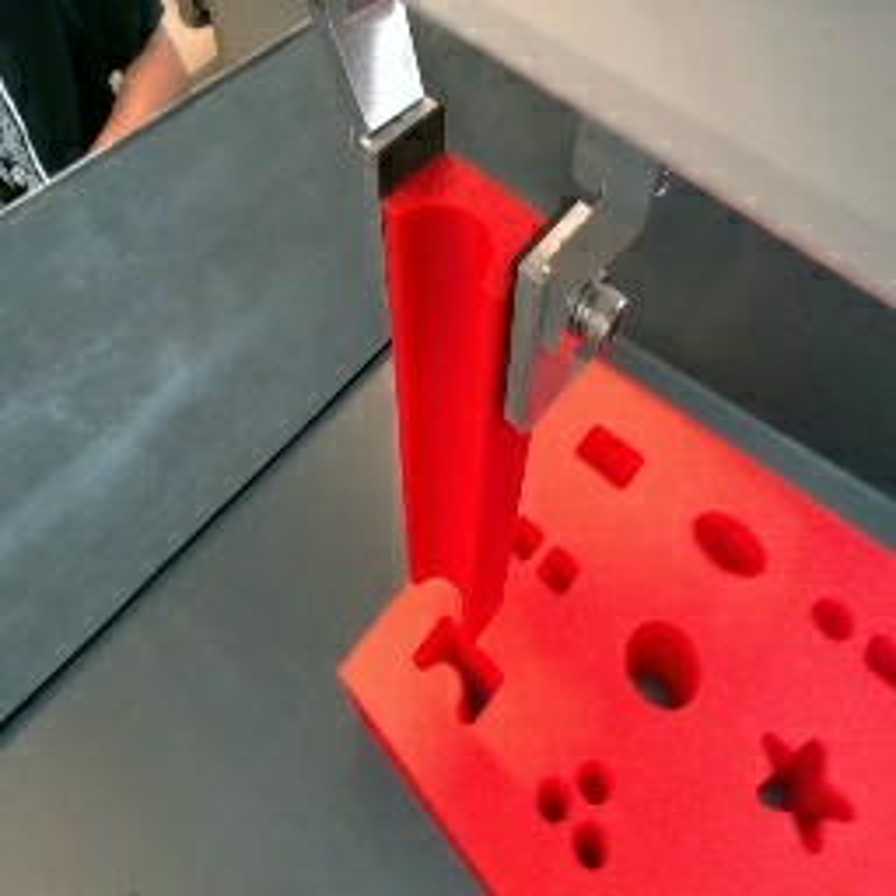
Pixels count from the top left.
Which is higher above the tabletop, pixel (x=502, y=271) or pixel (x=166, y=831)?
pixel (x=502, y=271)
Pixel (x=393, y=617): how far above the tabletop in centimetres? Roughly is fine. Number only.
5
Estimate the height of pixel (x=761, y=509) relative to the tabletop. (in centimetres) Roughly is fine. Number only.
5
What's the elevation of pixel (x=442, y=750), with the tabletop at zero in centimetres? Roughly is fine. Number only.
5
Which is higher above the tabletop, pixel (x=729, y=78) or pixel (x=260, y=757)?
pixel (x=729, y=78)
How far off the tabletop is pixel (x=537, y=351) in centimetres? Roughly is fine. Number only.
23
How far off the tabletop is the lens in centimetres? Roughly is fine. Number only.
31
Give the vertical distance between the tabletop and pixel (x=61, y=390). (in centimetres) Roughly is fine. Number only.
7
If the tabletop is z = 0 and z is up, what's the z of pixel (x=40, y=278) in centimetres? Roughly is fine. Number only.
11
